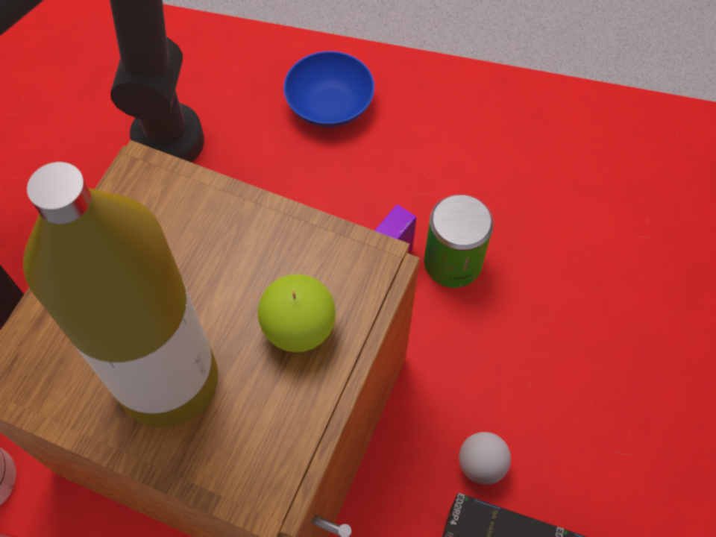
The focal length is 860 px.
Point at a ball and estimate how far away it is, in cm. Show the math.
Location: (485, 458)
Edges: (466, 439), (503, 477)
Apparent size = sqrt((503 - 466)^2 + (477 - 439)^2) = 53 px
Real size: about 5.6 cm
Depth = focal length * real size / apparent size = 860 * 5.6 / 53 = 90.9 cm
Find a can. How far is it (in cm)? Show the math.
Location: (457, 240)
Edges: (427, 235), (487, 247)
Apparent size = sqrt((487 - 427)^2 + (247 - 235)^2) = 61 px
Real size: about 6.9 cm
Depth = focal length * real size / apparent size = 860 * 6.9 / 61 = 97.3 cm
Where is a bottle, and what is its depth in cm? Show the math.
Location: (118, 297)
Edges: (65, 333), (170, 250)
Apparent size = sqrt((170 - 65)^2 + (333 - 250)^2) = 134 px
Real size: about 8.6 cm
Depth = focal length * real size / apparent size = 860 * 8.6 / 134 = 55.2 cm
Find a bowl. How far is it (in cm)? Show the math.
Location: (329, 89)
Edges: (283, 89), (374, 89)
Apparent size = 374 - 283 = 91 px
Real size: about 12.4 cm
Depth = focal length * real size / apparent size = 860 * 12.4 / 91 = 117.2 cm
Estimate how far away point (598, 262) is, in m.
1.09
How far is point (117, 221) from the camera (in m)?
0.50
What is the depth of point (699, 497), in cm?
95.7
